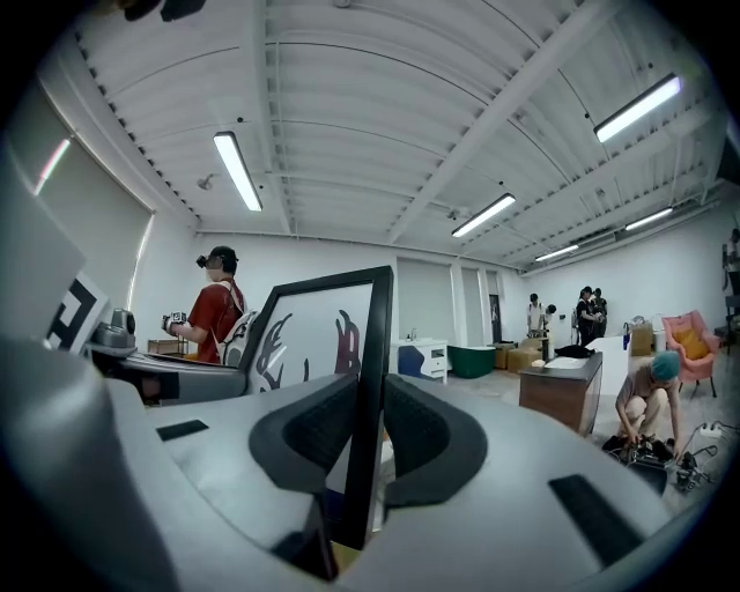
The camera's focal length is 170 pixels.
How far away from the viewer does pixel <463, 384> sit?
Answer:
about 8.6 ft
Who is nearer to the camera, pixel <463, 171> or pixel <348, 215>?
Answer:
pixel <463, 171>
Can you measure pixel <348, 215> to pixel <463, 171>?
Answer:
about 6.0 ft
